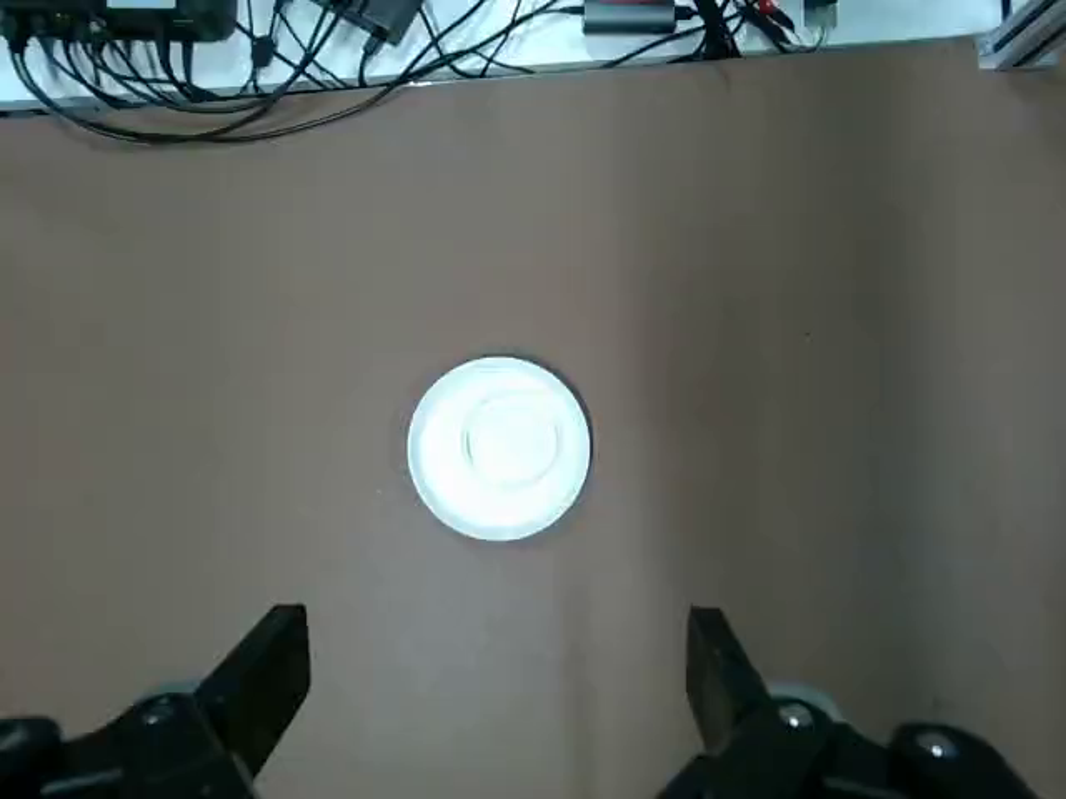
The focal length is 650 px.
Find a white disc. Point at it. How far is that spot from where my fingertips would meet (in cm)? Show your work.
Where the fingertips would meet: pixel (501, 618), depth ≈ 15.6 cm
White disc: pixel (497, 436), depth ≈ 66.5 cm
Ahead = object depth − fingertip depth = 66.5 − 15.6 = 50.9 cm
Right of the fingertips ≈ -3.1 cm
Down from the fingertips ≈ -2.2 cm
Straight-line distance = √(ahead² + right² + down²) = √(50.9² + (-3.1)² + (-2.2)²) = 51.0 cm
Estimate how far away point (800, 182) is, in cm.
67.0
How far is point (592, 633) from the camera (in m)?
0.655
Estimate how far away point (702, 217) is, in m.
0.672
